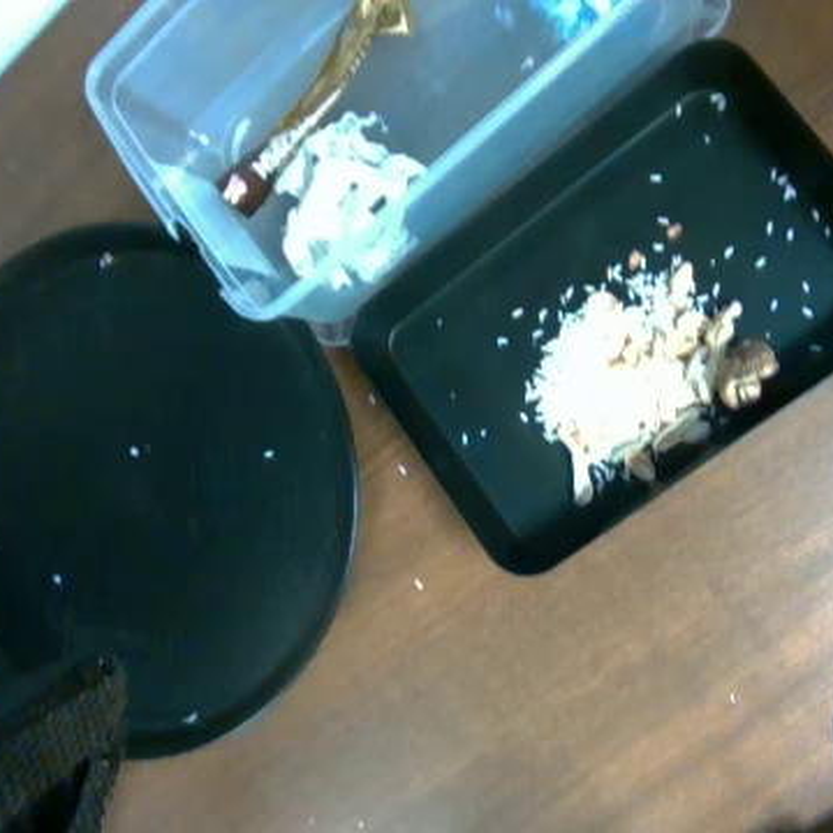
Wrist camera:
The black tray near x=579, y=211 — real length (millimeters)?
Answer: 277 mm
